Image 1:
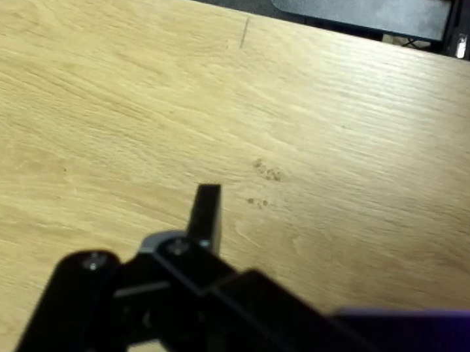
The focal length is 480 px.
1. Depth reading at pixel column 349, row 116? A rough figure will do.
Approximately 36 cm
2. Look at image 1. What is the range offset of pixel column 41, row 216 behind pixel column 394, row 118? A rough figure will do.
Approximately 7 cm
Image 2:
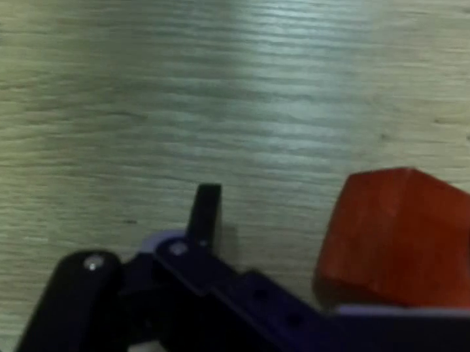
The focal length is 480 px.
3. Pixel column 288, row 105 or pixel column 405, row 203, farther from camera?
Pixel column 288, row 105
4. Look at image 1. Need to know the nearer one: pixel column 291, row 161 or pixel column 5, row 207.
Pixel column 291, row 161
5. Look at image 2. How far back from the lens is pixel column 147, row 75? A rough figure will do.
Approximately 20 cm
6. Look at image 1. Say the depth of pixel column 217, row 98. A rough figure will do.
Approximately 39 cm
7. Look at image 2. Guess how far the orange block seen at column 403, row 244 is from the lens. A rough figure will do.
Approximately 14 cm
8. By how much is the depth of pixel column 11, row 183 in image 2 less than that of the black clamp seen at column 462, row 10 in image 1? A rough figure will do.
20 cm
